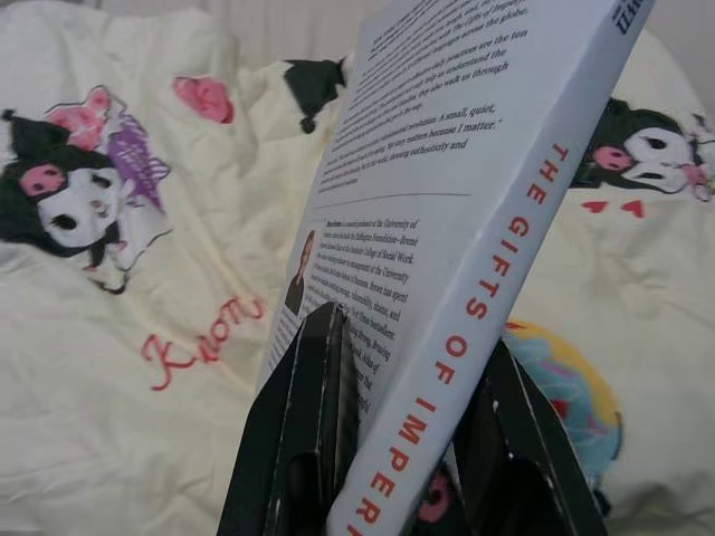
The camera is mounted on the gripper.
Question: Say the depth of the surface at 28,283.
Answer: 38.4 centimetres

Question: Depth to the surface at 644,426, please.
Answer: 32.3 centimetres

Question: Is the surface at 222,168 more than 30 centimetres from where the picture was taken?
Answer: Yep

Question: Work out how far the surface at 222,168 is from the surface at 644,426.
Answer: 40.7 centimetres

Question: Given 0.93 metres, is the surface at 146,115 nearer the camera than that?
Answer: Yep

